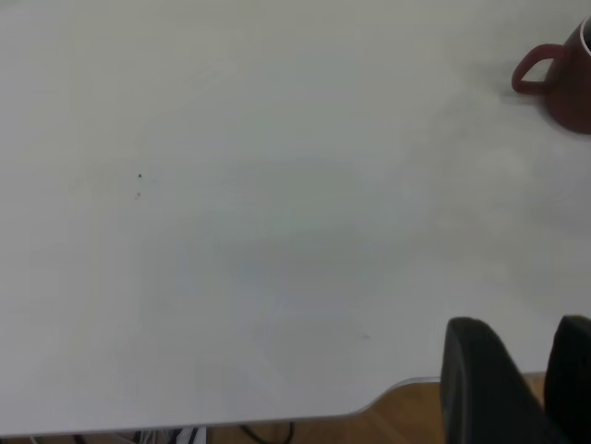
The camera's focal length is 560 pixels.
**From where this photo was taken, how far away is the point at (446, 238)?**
roughly 0.518m

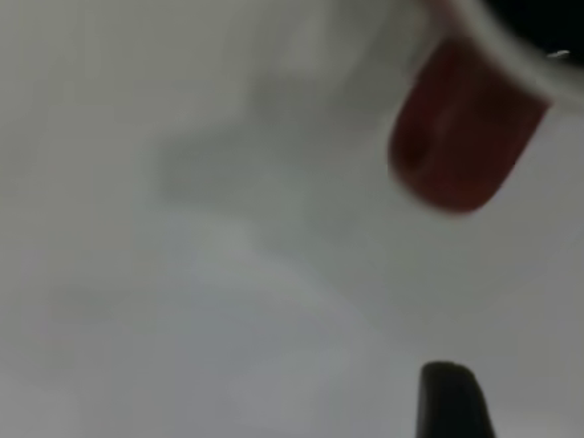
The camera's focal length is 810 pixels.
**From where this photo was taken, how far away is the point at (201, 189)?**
roughly 0.265m

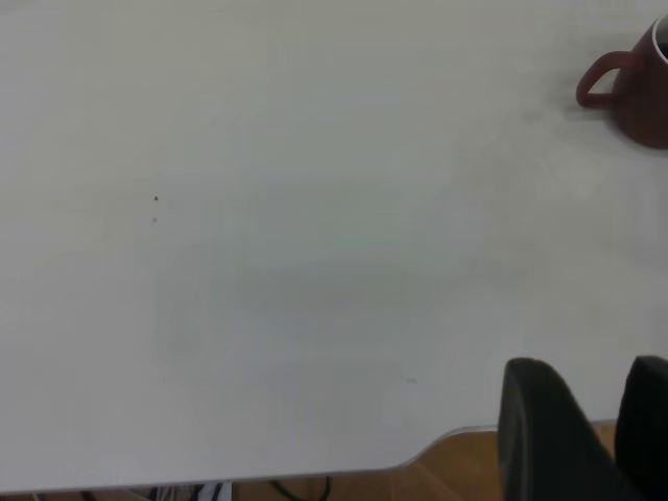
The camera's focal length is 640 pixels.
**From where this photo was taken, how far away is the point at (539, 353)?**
roughly 0.485m

